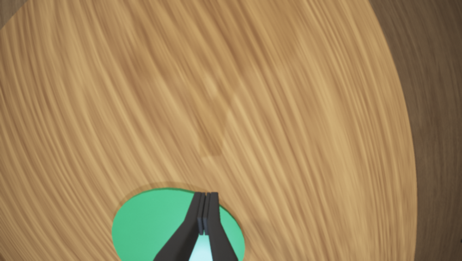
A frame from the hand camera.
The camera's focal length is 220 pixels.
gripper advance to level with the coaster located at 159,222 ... 0.5 inches
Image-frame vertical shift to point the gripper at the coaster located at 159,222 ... Down
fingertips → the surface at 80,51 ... 5.1 inches
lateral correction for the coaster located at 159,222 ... Left
